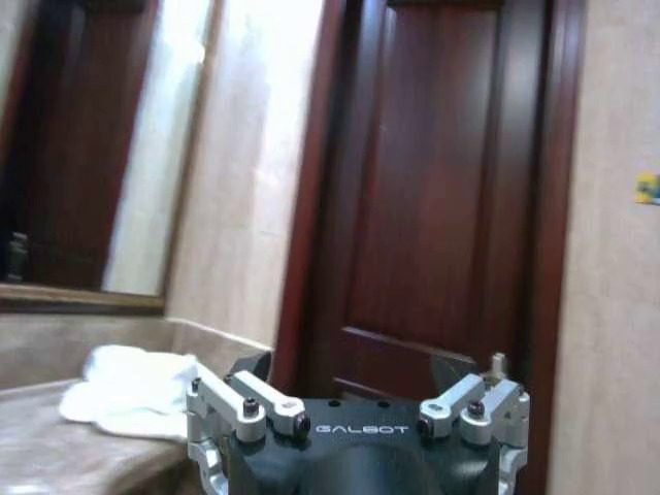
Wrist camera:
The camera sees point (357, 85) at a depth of 1.27 m.
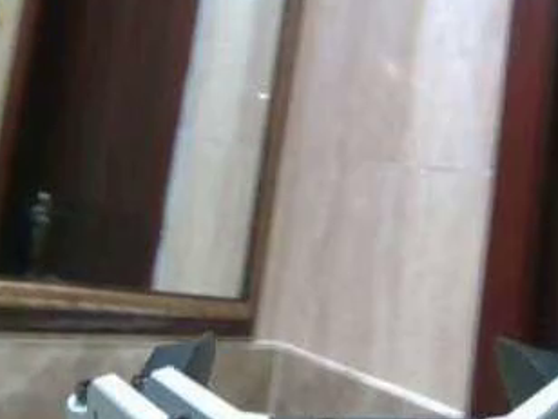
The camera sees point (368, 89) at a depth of 1.08 m.
